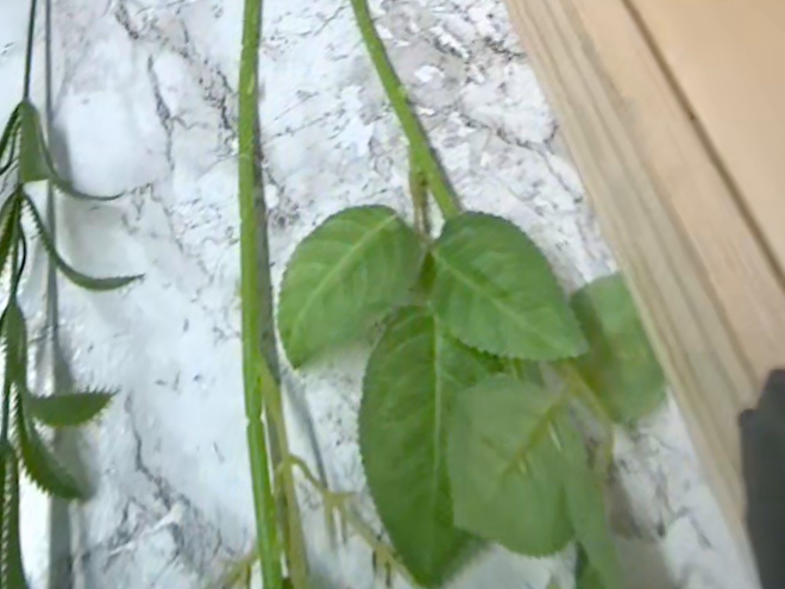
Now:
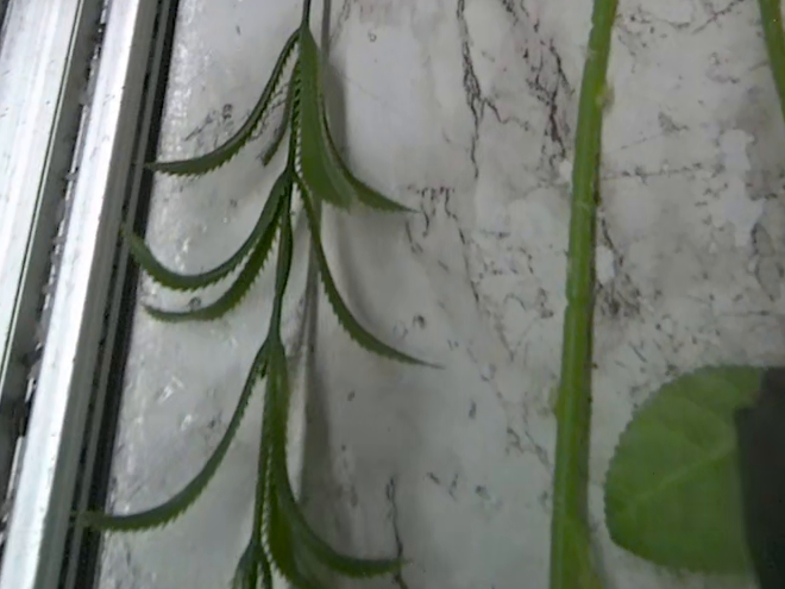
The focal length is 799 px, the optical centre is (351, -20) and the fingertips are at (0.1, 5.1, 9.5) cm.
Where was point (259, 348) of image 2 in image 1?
out of view
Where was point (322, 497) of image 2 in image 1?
[72, 428]
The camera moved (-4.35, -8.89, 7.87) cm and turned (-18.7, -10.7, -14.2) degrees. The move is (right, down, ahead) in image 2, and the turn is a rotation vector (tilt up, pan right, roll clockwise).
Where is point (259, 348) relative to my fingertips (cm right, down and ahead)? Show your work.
Same point in image 1: out of view, so can't triangulate
Depth ≈ 18.6 cm
Right of the camera ≈ -2.1 cm
Down from the camera ≈ 8.0 cm
Offset = (right, down, depth) − fingertips = (-2.1, 8.0, 18.6) − (0.1, 5.1, 9.5) = (-2.2, 2.9, 9.1) cm
Between the fingers? no
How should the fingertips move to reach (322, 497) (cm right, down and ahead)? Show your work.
Same point in image 1: (72, 428)
Lens distortion: small
Corrected for the turn = (72, 428) rotated by (18.7, 10.7, 14.2) degrees = (194, 67)
Disparity in y = 67 − 497 = -430 px
Pixels from centre = 67 − (-20) = 87 px
Depth = (focal length × move down − pixels from centre × move ahead) ÷ disparity = (799 × (-8.89) − 87 × 7.87) ÷ (-430) = (-7103.11 − 684.69) ÷ (-430) = -7787.8 ÷ (-430) = 18.1 cm
Right of the camera ≈ -0.6 cm
Down from the camera ≈ 11.0 cm
Offset = (right, down, depth) − fingertips = (-0.6, 11.0, 18.1) − (0.1, 5.1, 9.5) = (-0.7, 5.9, 8.6) cm
Between the fingers? no
